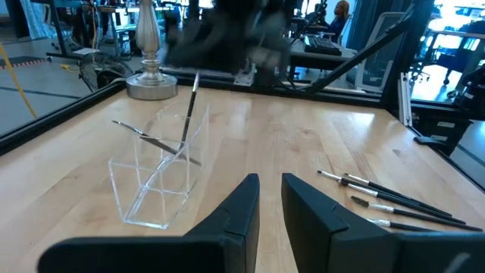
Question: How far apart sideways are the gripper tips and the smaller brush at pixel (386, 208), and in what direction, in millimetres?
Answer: Right: 178 millimetres.

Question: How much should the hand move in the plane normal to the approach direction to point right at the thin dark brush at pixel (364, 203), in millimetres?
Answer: Right: 152 millimetres, down: 138 millimetres.

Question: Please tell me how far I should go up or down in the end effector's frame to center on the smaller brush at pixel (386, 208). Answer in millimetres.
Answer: Down: 141 millimetres.

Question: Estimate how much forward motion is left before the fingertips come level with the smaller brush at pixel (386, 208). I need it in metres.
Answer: 0.176 metres.

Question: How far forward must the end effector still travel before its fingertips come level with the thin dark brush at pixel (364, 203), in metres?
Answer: 0.184 metres.

